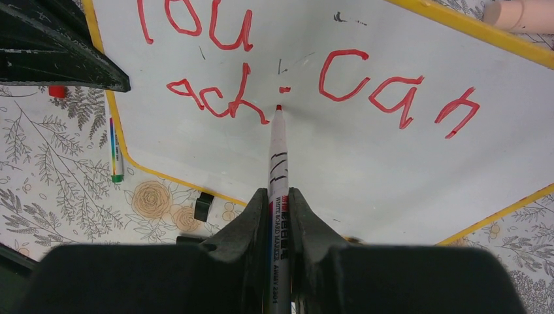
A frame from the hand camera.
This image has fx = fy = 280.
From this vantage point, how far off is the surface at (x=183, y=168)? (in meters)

0.249

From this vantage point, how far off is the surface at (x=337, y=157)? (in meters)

0.199

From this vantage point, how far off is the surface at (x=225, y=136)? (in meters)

0.206

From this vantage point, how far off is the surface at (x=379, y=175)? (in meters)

0.204

